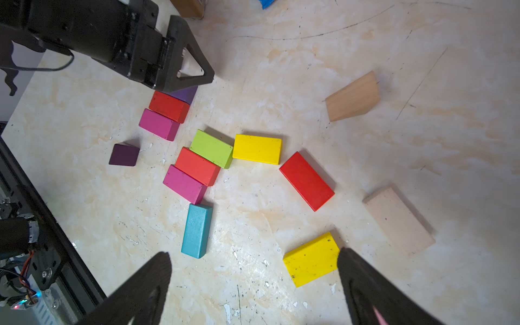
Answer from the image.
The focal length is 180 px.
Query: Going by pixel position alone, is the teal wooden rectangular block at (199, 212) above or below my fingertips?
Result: In the picture, the teal wooden rectangular block at (199, 212) is above the fingertips.
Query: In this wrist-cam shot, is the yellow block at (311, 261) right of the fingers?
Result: Yes
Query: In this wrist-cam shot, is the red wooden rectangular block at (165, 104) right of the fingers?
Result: No
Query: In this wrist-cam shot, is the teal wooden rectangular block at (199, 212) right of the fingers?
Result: No
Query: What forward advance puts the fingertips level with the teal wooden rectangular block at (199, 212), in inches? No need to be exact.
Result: About 5 in.
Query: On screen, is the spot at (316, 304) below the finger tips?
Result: Yes.
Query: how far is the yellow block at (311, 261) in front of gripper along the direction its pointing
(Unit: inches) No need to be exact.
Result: 3 in or so.
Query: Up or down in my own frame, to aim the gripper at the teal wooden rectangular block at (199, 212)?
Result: The gripper should go down.
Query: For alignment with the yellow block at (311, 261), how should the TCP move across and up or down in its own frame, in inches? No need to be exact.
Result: Shift 2 in to the right and 4 in down.
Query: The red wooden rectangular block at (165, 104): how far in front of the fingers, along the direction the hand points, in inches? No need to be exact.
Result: Still 9 in.
